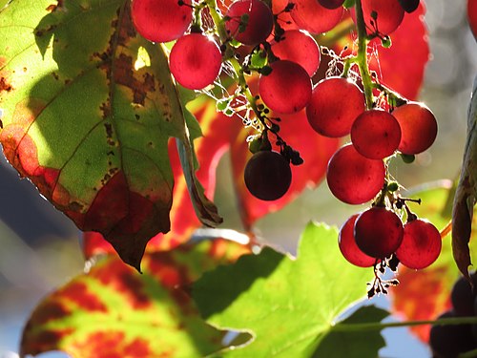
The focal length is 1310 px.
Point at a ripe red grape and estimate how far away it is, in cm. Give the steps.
Position in the image: (354, 176)
Endpoints: (329, 161), (379, 191)
Span in the image = √((379 − 329)² + (191 − 161)²) = 58 px
Physical span ≈ 1.6 cm
Depth = focal length × physical span / span in the image = 1310 × 1.6 / 58 = 36.1 cm
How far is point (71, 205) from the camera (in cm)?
38.0
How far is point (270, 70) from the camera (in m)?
0.351
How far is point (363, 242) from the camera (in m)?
0.360
